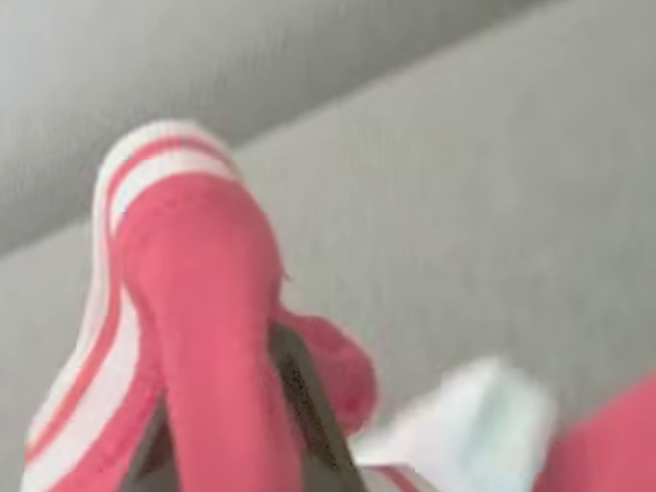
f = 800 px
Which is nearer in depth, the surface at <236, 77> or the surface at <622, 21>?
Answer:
surface at <622, 21>
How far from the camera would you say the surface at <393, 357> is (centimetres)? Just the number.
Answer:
21.0
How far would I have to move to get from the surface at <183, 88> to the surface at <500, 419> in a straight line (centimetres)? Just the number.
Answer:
38.3
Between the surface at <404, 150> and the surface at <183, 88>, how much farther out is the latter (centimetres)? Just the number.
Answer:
21.6
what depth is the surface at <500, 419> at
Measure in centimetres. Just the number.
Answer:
15.7
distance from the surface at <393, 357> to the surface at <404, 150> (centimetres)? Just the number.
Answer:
9.3
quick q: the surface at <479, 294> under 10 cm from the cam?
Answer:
no
